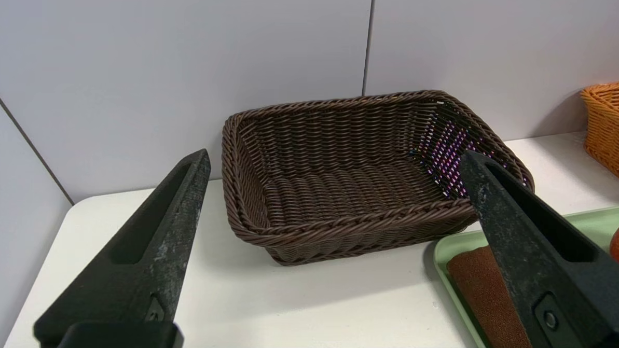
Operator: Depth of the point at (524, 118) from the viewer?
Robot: The camera is 51.8 centimeters from the point at (524, 118).
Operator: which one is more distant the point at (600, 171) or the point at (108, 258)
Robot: Probably the point at (600, 171).
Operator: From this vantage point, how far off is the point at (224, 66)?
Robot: 37.3 centimeters.
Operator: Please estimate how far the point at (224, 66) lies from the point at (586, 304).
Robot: 37.2 centimeters
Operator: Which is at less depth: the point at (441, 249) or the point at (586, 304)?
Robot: Looks like the point at (586, 304).
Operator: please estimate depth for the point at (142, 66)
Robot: About 35.6 centimeters.
